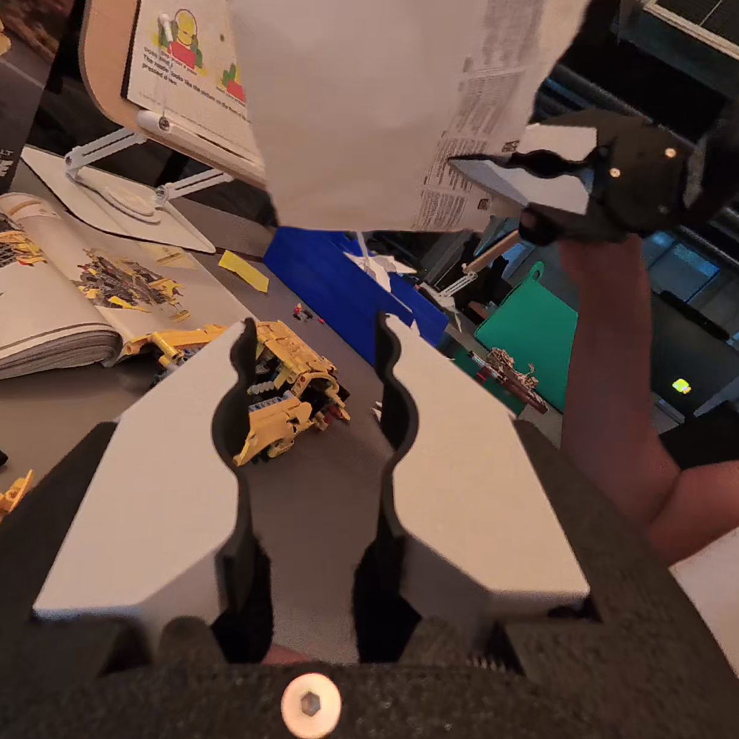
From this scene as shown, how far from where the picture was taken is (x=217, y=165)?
1.805 feet

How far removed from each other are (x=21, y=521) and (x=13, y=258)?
0.32 metres

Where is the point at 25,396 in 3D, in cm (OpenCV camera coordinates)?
(-20.8, 1.6, 27.3)

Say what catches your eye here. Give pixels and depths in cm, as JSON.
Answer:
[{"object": "blue bin", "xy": [327, 281], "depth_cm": 75.4}, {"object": "bag", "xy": [371, 67], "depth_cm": 29.7}, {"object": "green bin", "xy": [529, 338], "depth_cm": 160.8}]

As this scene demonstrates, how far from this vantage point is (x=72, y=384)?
30.5cm

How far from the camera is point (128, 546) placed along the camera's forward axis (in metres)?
0.07

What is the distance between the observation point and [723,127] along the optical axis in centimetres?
29.5

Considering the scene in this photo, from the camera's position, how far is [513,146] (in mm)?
344

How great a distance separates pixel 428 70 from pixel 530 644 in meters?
0.32

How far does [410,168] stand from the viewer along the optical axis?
0.37 meters

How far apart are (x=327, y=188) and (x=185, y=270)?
0.850ft

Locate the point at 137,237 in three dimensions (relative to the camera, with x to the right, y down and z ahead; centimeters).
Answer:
(-27.6, -15.5, 54.4)

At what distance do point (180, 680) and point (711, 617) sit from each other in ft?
1.40

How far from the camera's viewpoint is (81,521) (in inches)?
2.73

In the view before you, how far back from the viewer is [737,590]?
0.37 m
